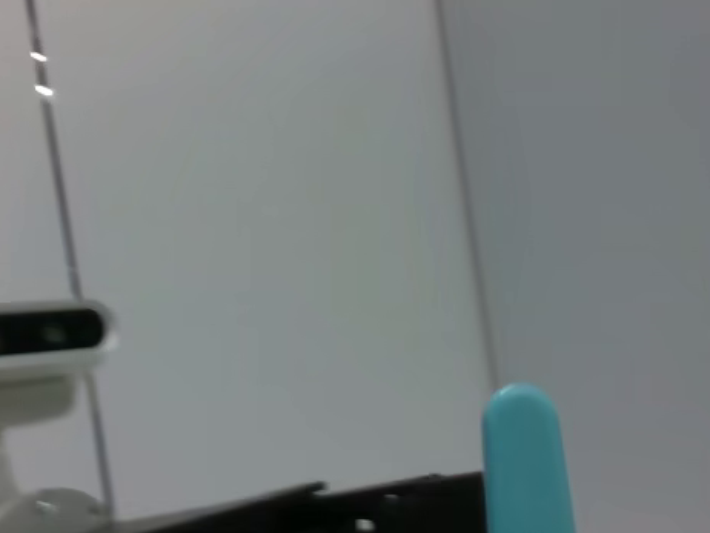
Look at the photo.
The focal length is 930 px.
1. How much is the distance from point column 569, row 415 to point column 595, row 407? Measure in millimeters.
35 millimeters
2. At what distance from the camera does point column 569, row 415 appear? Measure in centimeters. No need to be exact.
75 centimeters
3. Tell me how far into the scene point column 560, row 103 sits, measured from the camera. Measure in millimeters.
706 millimeters
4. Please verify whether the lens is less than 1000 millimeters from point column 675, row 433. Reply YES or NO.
YES
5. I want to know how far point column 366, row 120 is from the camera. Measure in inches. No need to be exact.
32 inches
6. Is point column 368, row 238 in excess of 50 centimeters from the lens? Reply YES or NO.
YES
